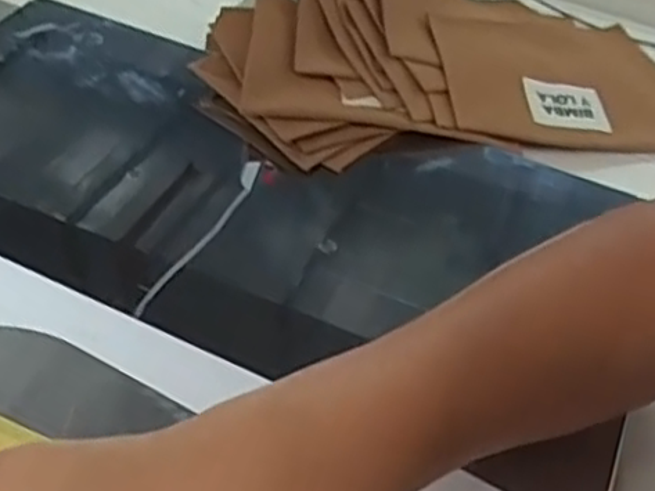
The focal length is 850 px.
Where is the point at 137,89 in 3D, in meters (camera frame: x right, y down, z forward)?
(-0.118, -0.099, 0.540)

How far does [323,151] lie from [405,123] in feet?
0.18

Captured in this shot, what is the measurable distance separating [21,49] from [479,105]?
298mm

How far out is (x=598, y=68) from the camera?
0.60m

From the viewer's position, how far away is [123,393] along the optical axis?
392 millimetres

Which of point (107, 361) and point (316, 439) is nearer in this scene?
point (316, 439)

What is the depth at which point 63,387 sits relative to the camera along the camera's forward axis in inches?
15.50

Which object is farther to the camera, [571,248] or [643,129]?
[643,129]

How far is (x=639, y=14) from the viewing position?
26.13 inches

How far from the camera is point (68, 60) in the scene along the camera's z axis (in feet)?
1.82

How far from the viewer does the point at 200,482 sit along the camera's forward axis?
26.6 centimetres

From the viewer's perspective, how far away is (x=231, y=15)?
567mm

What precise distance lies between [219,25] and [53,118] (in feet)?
0.39

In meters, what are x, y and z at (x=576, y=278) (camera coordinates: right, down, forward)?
(0.096, 0.013, 0.319)

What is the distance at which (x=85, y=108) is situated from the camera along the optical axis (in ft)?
1.77

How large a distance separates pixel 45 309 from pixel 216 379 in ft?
0.30

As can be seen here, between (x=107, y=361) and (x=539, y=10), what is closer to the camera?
(x=107, y=361)

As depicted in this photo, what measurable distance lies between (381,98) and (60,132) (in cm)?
20.1

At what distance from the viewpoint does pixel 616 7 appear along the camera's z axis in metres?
0.67

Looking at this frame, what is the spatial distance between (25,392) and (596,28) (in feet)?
1.62

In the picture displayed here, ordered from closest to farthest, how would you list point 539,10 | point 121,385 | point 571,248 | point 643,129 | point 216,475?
point 216,475, point 571,248, point 121,385, point 643,129, point 539,10

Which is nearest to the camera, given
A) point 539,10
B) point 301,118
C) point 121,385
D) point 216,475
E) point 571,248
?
point 216,475

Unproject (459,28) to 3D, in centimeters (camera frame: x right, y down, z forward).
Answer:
(9.1, -15.2, 57.6)
